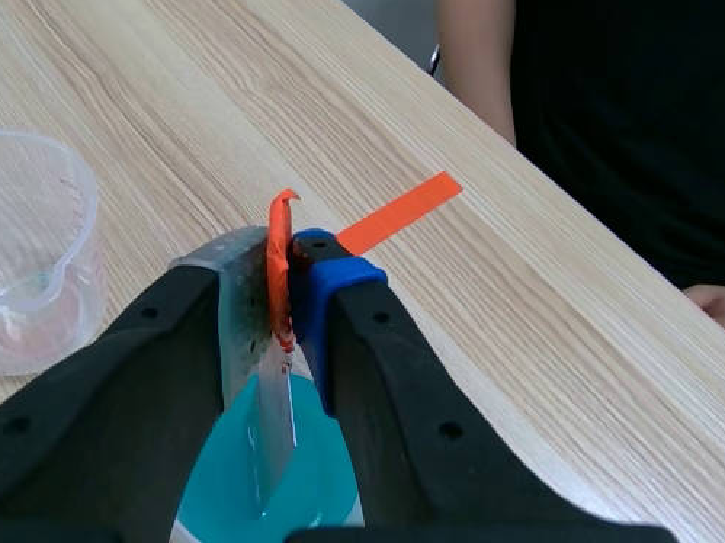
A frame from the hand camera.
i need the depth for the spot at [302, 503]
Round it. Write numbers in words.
twenty-six centimetres
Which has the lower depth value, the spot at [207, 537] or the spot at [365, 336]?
the spot at [365, 336]
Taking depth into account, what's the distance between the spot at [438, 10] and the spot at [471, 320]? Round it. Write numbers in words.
forty-two centimetres
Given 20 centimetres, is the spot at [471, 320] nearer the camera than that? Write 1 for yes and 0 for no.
0
